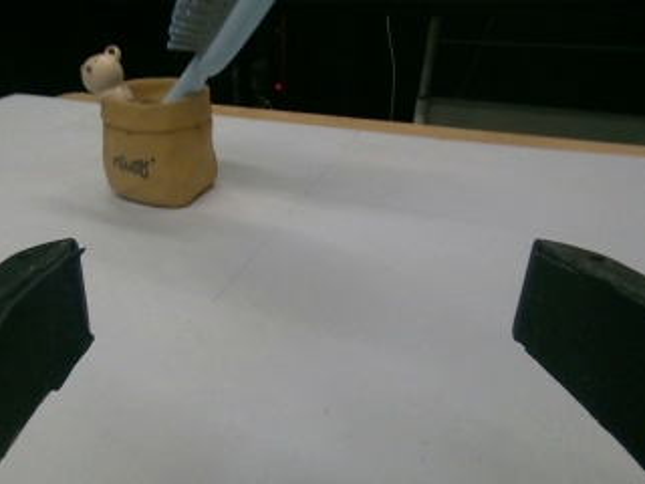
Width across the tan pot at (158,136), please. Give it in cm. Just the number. 7.7
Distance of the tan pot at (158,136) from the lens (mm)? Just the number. 291
